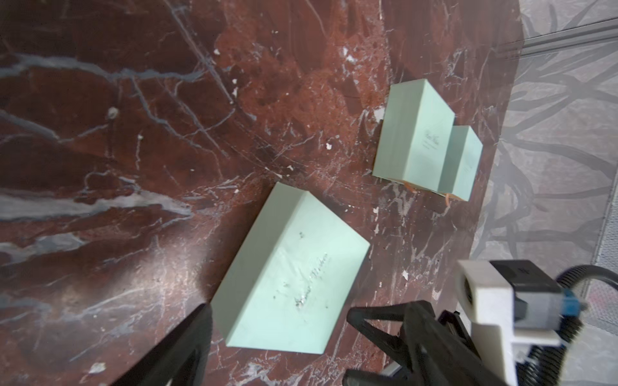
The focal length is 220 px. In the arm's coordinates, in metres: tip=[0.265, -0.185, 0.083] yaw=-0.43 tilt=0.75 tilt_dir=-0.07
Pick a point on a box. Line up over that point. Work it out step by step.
Box: pixel (286, 284)
Spot straight below the gripper: (258, 270)
Offset right in the picture ≈ 0.017 m
Offset up in the picture ≈ -0.014 m
Picture right, in the arm's axes = (cos(yaw), sin(yaw)) = (cos(-0.43), sin(-0.43)) = (0.909, -0.417)
Picture up, in the arm's axes = (-sin(yaw), cos(yaw)) = (0.417, 0.909)
Move = offset right × picture right + offset up × picture up = 0.017 × (0.909, -0.417) + (-0.014) × (0.417, 0.909) = (0.010, -0.020) m
New position = tip + move = (0.265, -0.185) + (0.010, -0.020) = (0.275, -0.205) m
Distance to move = √(0.010² + (-0.020)²) = 0.022 m
Lined up before the move (within 0.02 m)? 0.022 ≥ 0.02, so no
